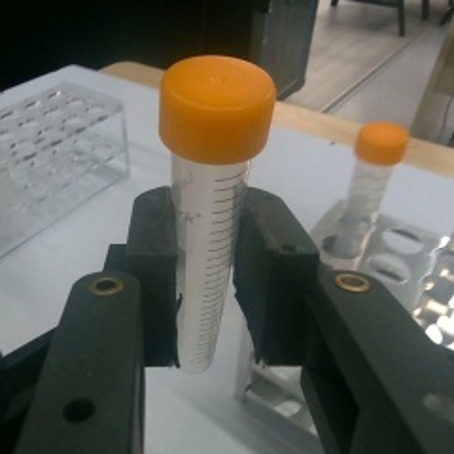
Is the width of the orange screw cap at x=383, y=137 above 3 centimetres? No
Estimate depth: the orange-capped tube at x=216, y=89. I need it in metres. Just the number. 0.070
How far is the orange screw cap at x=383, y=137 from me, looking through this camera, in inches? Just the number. 6.9
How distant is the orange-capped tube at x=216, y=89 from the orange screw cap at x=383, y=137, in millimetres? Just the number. 135
